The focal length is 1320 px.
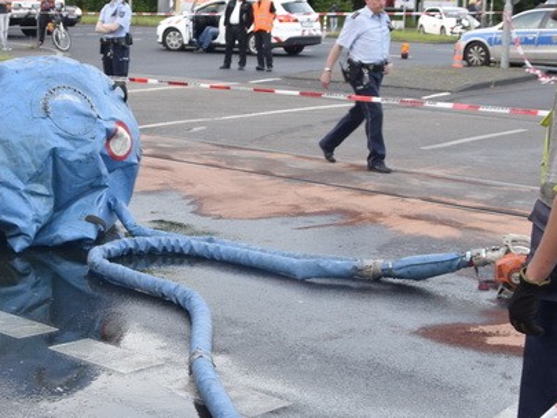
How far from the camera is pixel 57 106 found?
8658 millimetres

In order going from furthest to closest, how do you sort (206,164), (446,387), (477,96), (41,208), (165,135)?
(477,96) > (165,135) > (206,164) > (41,208) > (446,387)

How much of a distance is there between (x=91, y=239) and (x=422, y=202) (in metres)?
3.72

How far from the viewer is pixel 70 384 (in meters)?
5.88

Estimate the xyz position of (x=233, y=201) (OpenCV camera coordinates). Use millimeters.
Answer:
(-383, -64, 11129)

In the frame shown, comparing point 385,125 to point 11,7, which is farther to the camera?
point 11,7

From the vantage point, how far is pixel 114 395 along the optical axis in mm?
5774

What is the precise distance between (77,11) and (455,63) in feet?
56.2

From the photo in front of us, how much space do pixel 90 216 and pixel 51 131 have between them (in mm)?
644

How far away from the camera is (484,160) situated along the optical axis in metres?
15.1

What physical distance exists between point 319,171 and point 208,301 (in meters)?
5.84

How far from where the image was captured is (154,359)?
636 centimetres

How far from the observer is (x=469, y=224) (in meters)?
10.4

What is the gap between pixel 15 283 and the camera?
25.2 ft

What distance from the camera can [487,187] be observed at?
42.0 feet

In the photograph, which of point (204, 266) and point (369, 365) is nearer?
point (369, 365)

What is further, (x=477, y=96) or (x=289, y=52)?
(x=289, y=52)

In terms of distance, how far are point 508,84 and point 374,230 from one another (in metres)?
19.6

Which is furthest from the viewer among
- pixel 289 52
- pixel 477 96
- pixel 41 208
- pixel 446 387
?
pixel 289 52

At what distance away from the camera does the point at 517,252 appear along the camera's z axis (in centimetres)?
748

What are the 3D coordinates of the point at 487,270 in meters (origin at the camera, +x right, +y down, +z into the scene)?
(1.32, 0.39, 8.54)

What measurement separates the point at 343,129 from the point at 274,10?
19.1 meters

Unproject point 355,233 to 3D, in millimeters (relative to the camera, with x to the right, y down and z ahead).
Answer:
(571, 179, 9988)
